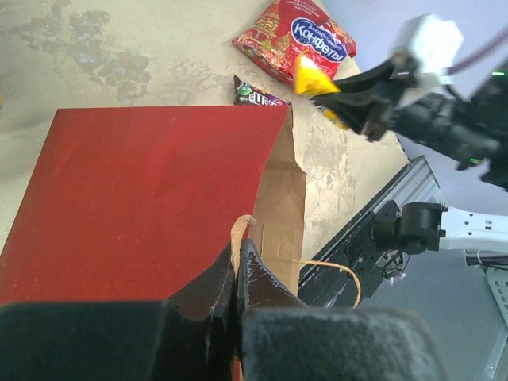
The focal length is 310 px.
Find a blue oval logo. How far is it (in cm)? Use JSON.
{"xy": [305, 32], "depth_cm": 58.0}
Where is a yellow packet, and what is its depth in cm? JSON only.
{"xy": [313, 82], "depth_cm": 38.4}
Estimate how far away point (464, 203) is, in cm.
79.2
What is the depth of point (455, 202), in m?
0.809
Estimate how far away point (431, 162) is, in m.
0.809
